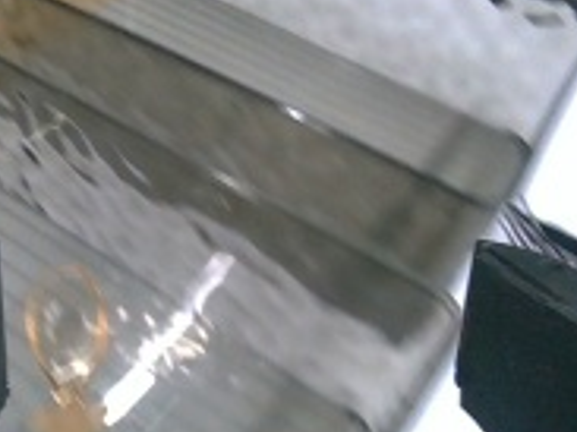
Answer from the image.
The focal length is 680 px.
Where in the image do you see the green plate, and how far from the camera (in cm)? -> I can't see the green plate here.
Locate the copper-coloured spoon and estimate the distance from the camera (cm). -> x=70, y=335, 24.2 centimeters
